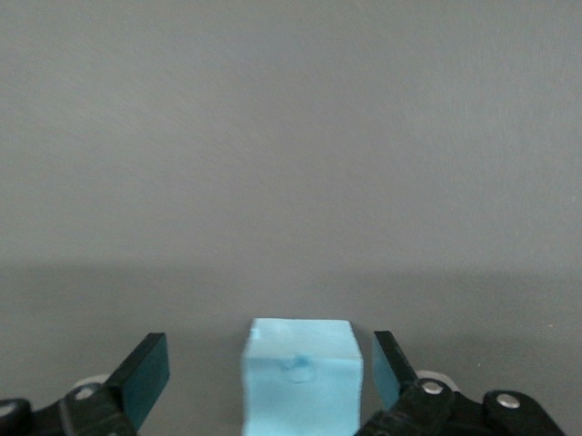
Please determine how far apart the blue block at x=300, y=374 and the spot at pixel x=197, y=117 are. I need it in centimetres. 16.8cm
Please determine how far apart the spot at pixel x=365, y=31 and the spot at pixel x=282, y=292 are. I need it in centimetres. 17.8cm
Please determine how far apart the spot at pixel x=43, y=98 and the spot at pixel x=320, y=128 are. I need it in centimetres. 18.3cm
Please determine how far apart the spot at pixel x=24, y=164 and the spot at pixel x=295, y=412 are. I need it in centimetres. 23.3cm
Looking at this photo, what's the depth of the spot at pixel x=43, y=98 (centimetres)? 22.9cm
